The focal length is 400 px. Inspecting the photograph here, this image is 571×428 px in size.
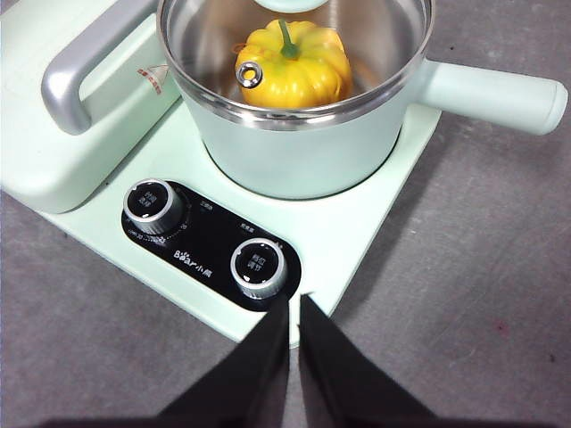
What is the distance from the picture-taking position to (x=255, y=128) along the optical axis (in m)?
0.211

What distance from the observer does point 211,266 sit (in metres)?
0.259

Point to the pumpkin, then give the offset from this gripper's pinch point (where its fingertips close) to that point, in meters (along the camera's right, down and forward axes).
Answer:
[290,62], offset (-0.003, -0.128, 0.142)

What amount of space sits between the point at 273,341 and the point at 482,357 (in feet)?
0.793

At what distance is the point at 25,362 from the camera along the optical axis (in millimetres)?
295

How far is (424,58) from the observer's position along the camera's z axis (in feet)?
0.727

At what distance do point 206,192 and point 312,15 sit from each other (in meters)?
0.146

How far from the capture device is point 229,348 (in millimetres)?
291

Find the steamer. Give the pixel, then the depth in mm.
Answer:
(303, 152), 226 mm

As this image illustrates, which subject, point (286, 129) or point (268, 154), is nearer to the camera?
point (286, 129)

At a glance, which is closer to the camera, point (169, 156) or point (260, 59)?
point (260, 59)

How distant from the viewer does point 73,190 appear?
0.893ft

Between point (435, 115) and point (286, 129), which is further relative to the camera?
point (435, 115)

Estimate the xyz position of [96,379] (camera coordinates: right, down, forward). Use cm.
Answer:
(-13.9, 11.9, 28.7)

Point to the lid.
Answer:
[375,37]

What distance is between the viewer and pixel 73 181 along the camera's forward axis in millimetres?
269

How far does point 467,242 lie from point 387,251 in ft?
0.203

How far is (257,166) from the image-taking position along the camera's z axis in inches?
9.80

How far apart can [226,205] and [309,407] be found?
7.42 inches

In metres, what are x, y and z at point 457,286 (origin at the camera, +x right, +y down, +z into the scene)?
(0.123, 0.055, 0.301)
